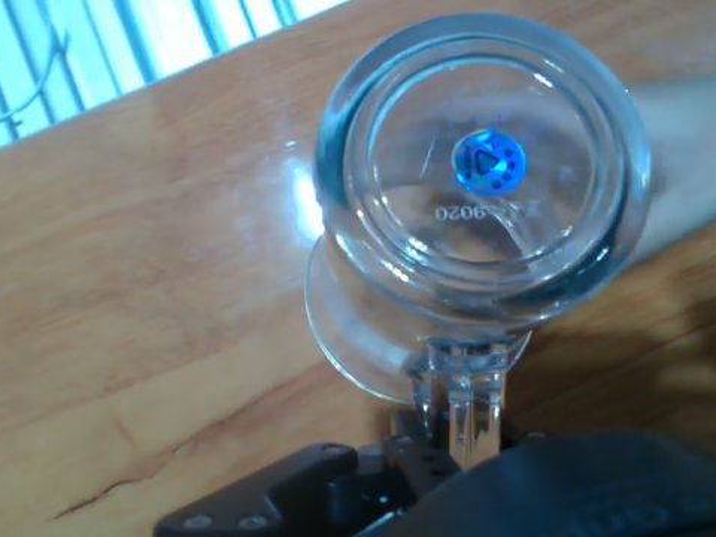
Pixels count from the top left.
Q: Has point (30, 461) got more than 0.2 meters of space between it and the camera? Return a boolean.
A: True
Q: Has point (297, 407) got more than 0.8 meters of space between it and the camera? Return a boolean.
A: False
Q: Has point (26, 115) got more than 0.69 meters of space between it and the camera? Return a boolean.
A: False
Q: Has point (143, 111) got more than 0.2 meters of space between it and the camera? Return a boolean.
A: True
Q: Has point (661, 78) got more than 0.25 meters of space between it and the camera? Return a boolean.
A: True
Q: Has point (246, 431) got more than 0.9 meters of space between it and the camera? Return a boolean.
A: False
